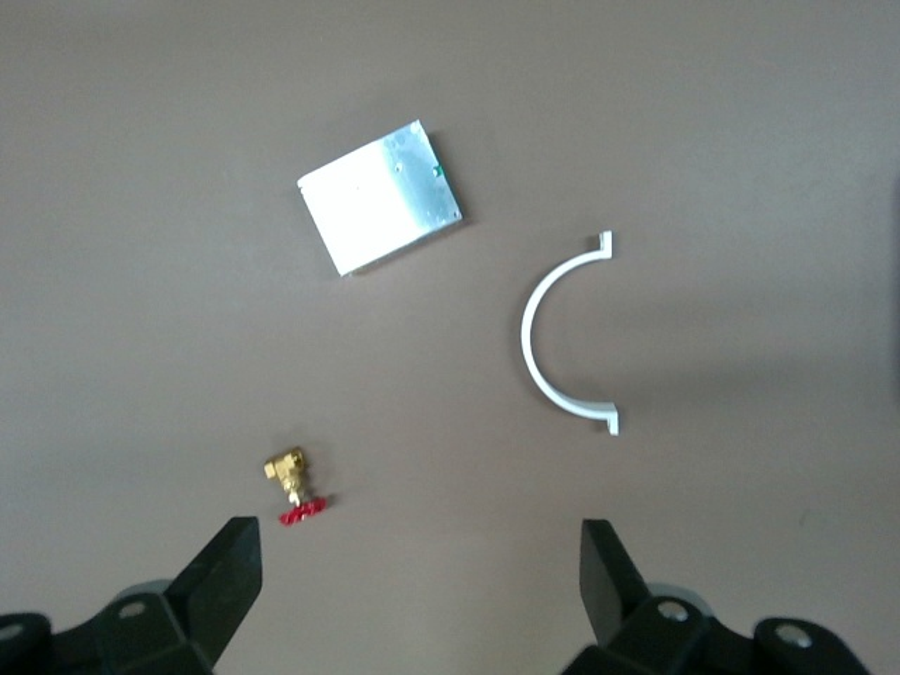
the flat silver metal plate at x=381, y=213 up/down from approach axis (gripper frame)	up: 6.1 inches
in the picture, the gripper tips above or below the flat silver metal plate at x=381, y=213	below
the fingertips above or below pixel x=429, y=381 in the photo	below
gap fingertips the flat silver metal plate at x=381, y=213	15.8 inches
